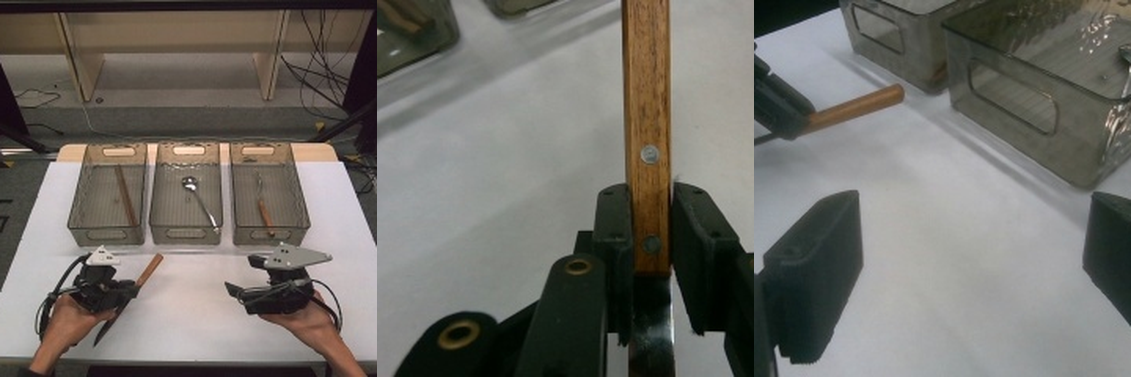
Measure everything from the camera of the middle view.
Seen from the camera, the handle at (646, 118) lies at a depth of 88 mm.
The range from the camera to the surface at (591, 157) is 153 mm.
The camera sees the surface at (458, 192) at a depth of 145 mm.
